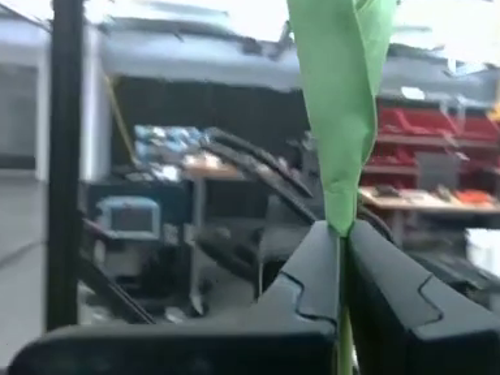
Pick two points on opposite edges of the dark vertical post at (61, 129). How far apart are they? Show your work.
True size ≈ 3.7 cm
Edges: (50, 129), (81, 129)
Apparent size = 81 - 50 = 31 px
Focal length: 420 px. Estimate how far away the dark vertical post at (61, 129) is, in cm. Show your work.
Depth = focal length · true size / apparent size = 420 · 3.7 / 31 = 50.1 cm
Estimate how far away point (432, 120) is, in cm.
449.6
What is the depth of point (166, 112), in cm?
451.4
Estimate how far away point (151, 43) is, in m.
4.533
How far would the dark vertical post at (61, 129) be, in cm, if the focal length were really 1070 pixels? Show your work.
Depth = focal length · true size / apparent size = 1070 · 3.7 / 31 = 127.7 cm
